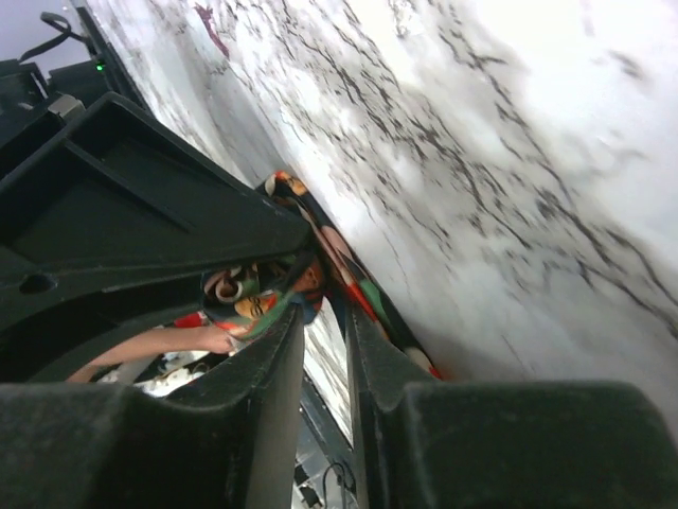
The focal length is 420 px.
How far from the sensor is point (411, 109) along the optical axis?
8.2 centimetres

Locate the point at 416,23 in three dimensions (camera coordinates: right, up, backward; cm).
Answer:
(1.3, 4.0, -7.1)

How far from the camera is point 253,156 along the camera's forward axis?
0.600 ft

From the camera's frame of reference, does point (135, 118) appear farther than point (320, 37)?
Yes

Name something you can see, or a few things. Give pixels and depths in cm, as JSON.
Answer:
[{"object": "roll", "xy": [254, 292], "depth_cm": 14.1}, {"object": "strip", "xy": [366, 297], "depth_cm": 13.7}]

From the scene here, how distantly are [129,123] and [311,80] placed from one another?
71 millimetres

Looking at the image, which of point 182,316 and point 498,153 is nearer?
point 498,153

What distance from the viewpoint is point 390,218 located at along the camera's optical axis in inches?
4.24

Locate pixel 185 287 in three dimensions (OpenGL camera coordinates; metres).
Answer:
(-0.063, -0.013, -0.168)

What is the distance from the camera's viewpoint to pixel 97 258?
0.120 m

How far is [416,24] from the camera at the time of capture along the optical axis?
71 mm

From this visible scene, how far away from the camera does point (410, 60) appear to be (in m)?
0.076

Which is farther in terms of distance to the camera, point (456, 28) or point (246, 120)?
point (246, 120)

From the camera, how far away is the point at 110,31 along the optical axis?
0.381 m

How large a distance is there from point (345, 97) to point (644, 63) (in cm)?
6.5

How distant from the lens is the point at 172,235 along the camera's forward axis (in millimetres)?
132

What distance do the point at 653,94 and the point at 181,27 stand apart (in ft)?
0.650

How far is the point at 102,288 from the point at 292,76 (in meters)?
0.085
